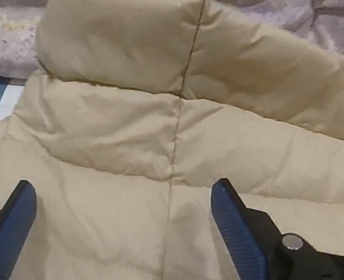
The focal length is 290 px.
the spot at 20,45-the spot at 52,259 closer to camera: The spot at 52,259.
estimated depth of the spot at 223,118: 6 inches.
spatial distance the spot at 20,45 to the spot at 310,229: 10 inches.
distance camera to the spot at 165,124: 6 inches.
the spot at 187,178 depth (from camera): 5 inches.
